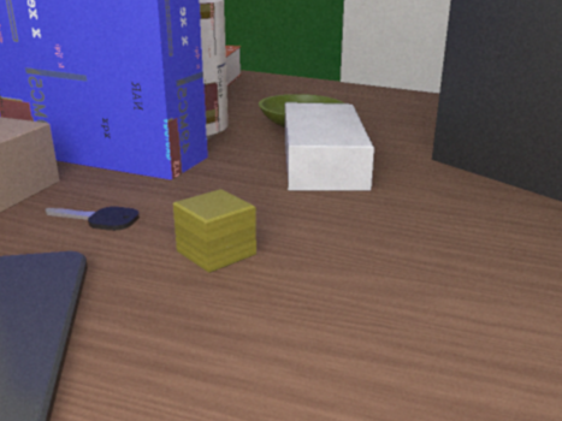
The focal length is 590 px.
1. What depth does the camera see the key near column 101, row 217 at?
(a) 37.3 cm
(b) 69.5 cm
(a)
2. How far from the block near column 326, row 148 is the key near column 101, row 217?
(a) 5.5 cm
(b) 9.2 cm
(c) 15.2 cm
(c)
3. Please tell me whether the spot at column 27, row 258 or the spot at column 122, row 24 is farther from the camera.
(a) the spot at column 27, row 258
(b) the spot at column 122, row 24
(b)
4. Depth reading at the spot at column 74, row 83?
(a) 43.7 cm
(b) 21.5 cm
(a)
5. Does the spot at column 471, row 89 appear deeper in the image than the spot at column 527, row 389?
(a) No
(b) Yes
(b)
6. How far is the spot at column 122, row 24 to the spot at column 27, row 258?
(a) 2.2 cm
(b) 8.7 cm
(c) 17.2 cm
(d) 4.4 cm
(c)
